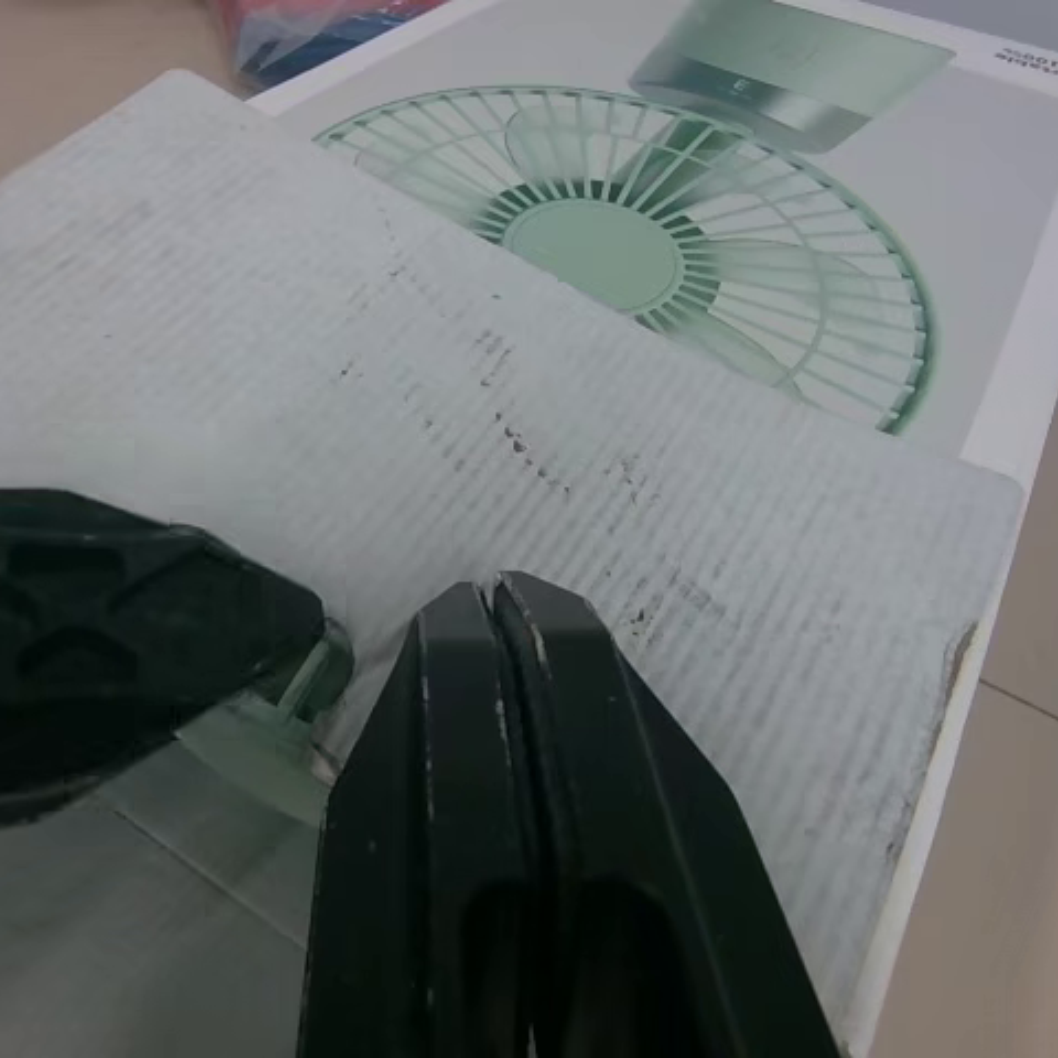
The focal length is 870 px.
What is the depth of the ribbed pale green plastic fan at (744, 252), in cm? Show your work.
Real span ≈ 10.4 cm
Edges: (418, 97), (931, 342)
Span in pixels = √((931 - 418)² + (342 - 97)²) = 569 px
Distance = focal length · real span / span in pixels = 870 · 10.4 / 569 = 15.9 cm
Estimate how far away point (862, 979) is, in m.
0.079
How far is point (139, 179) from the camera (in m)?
0.142
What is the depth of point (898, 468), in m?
0.118
